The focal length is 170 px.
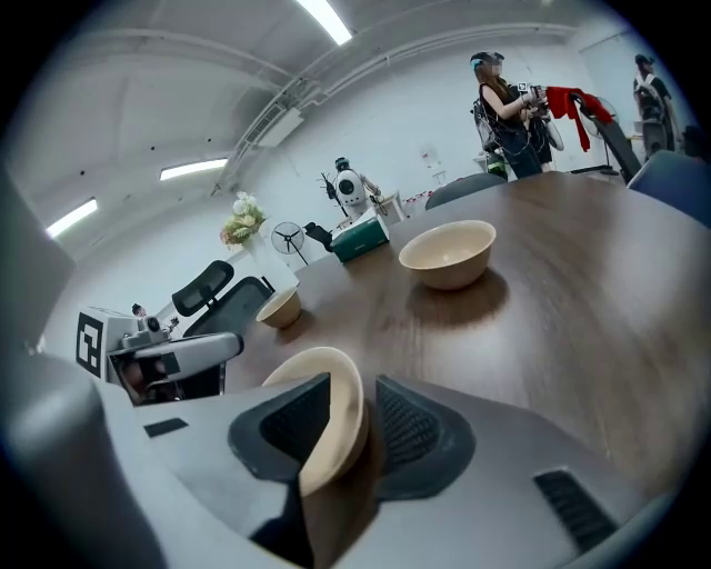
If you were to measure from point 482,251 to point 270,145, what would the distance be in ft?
12.749

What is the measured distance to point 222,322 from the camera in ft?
2.441

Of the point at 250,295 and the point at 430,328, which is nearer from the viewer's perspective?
the point at 430,328

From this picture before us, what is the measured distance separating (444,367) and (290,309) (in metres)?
0.296

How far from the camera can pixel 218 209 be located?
2.952 meters

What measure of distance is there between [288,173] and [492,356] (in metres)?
4.125

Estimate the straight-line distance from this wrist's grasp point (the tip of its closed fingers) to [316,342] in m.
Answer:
0.149

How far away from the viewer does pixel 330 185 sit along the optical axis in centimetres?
283.2

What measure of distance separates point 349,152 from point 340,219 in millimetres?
1275

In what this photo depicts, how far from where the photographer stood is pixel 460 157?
198.6 centimetres

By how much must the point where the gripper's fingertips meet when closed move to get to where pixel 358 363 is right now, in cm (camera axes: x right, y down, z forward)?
(1.0, 2.4, 6.5)

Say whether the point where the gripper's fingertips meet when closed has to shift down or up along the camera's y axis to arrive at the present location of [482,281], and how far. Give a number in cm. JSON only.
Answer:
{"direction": "up", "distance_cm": 6.5}

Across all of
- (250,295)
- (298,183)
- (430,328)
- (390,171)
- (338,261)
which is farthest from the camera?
(298,183)

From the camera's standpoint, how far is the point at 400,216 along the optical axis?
2.211 meters

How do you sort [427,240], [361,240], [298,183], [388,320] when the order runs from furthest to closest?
[298,183] → [361,240] → [427,240] → [388,320]

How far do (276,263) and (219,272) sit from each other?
1.565 feet

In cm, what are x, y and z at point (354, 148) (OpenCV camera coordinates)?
(-0.5, -251.4, 242.0)

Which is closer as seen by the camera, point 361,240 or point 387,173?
point 361,240

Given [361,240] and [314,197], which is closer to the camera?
[361,240]

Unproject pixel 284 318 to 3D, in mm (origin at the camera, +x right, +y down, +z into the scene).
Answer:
(-145, 55, 330)

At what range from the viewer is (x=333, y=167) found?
8.888 feet

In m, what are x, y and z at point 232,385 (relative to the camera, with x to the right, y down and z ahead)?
(-0.247, 0.188, 0.270)

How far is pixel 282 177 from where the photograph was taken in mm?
3042

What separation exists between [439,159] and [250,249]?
10.082 feet

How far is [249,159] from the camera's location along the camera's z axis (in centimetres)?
286.6

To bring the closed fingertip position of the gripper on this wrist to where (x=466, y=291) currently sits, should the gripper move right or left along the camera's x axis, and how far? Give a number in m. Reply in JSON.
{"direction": "right", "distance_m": 0.131}

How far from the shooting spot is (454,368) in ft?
0.375
